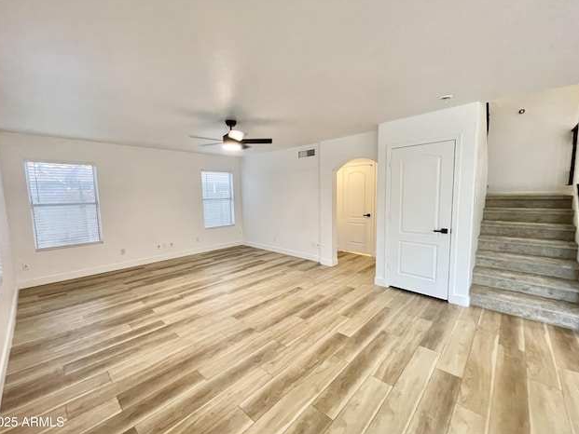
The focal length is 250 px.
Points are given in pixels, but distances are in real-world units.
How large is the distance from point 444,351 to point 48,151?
6498mm

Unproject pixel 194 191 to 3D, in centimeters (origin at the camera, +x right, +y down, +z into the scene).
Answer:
(-242, -64, 624)

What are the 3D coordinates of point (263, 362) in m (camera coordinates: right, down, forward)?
(-0.24, 1.35, 2.25)

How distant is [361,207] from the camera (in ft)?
20.0

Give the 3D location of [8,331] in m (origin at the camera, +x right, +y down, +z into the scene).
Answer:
(-2.98, 1.22, 2.58)

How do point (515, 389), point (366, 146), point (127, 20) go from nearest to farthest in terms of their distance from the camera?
point (127, 20)
point (515, 389)
point (366, 146)

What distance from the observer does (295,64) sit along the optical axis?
209 centimetres

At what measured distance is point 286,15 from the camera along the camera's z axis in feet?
4.97

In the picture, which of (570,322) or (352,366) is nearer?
(352,366)

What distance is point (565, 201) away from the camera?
384 cm

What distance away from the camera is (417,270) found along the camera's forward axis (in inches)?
144

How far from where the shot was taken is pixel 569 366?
213cm

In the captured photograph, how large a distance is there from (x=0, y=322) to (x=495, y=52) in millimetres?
4900

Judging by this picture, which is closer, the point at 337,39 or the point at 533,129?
the point at 337,39

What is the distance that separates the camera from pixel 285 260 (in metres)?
5.64

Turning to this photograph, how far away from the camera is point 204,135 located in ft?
14.7

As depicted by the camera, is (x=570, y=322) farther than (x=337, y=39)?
Yes

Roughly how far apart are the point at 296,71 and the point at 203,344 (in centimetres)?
282

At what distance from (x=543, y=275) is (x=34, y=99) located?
6.42 m

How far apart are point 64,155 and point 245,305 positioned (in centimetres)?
430

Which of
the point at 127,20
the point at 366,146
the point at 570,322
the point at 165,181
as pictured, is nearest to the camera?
the point at 127,20

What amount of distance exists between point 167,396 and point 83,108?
10.8 ft

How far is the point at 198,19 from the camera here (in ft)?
5.01
